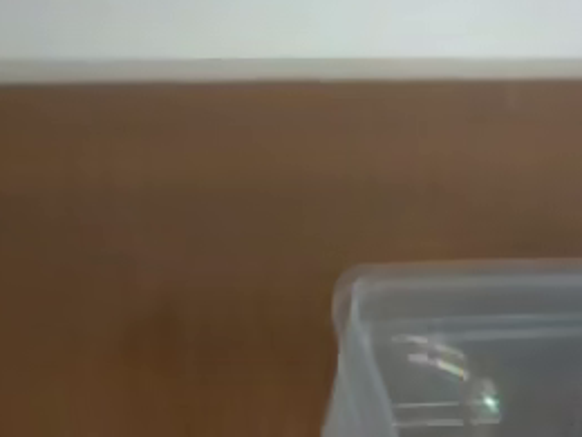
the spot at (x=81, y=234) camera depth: 45.9 cm.
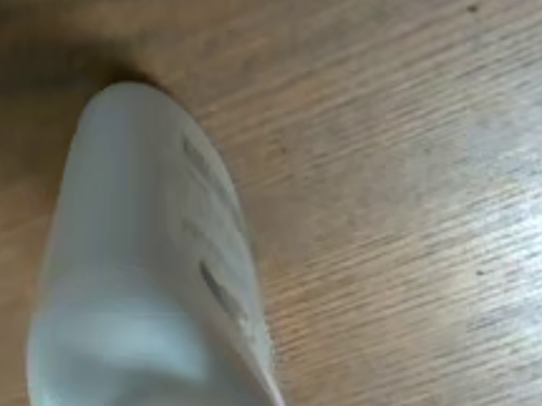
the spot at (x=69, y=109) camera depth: 18.3 cm.
